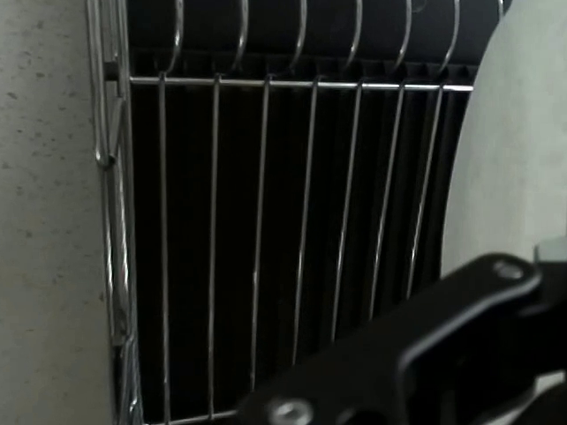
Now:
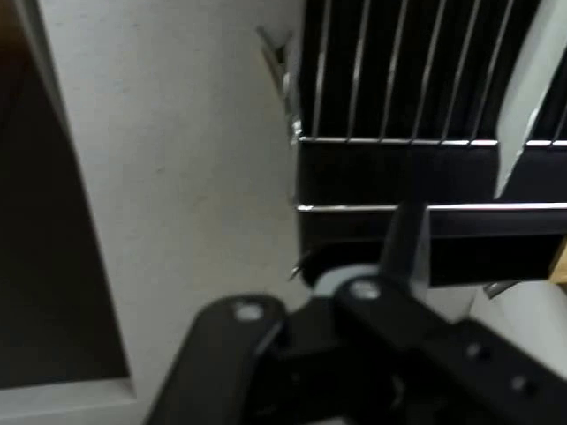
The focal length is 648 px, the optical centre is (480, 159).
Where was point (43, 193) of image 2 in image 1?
out of view
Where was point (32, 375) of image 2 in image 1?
out of view
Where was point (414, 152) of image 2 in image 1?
hidden
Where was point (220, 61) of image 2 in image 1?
[59, 338]
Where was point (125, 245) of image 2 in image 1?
out of view
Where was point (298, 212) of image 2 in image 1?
out of view
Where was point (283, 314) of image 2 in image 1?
on the gripper
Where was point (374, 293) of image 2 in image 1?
on the gripper
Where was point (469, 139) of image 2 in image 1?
hidden
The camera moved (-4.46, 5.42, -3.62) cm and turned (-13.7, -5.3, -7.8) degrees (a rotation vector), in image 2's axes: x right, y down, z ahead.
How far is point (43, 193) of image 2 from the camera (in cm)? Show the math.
In image 1: out of view, so can't triangulate
Depth by eye ≈ 105.6 cm
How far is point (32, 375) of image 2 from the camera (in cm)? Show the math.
In image 1: out of view, so can't triangulate
Depth by eye ≈ 82.2 cm
